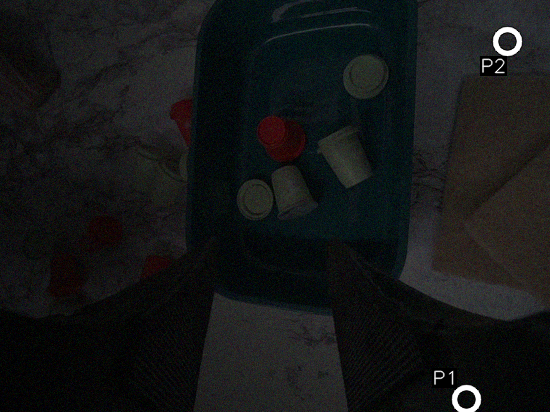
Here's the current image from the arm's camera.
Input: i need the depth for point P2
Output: 24.6 cm
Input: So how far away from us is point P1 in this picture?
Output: 4.7 cm
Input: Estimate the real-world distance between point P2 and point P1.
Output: 28.7 cm
